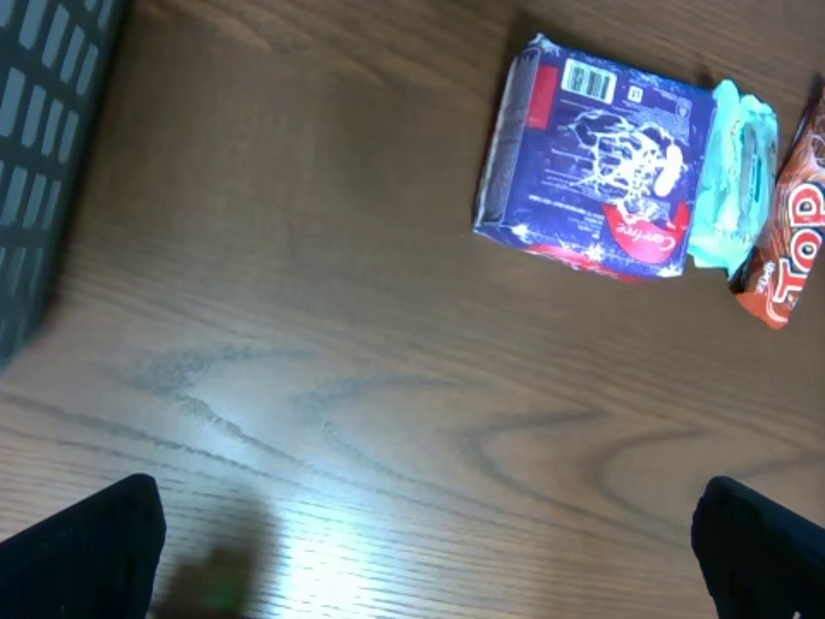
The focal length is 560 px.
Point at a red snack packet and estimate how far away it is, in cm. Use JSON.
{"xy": [769, 284], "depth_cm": 39.8}
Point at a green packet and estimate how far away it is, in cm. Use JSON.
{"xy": [741, 152], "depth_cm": 37.1}
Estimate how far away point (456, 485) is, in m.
0.39
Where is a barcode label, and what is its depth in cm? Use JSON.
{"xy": [588, 79], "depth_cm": 32.7}
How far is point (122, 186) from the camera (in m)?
0.34
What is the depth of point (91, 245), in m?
0.34
